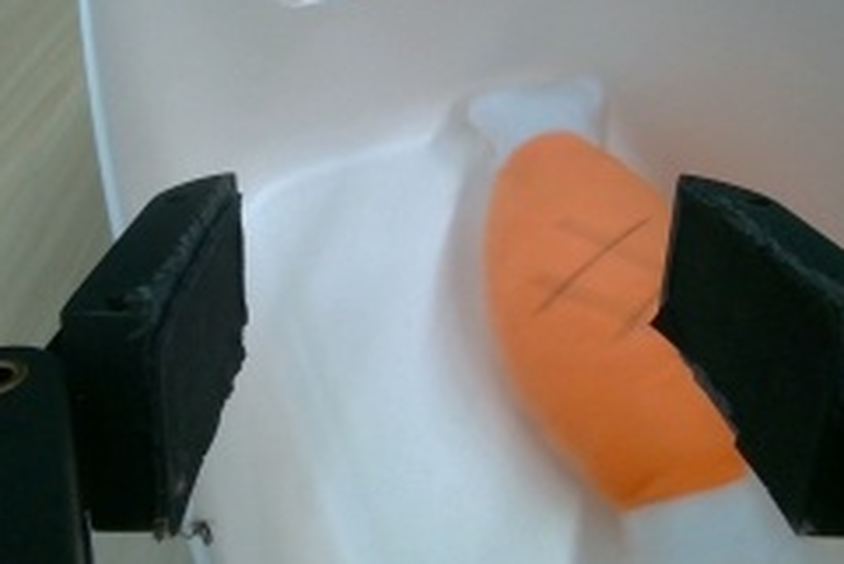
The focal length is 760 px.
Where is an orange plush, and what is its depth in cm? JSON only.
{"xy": [618, 404], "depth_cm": 21.4}
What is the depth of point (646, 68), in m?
0.280
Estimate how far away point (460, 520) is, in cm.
24.3
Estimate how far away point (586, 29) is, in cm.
28.8
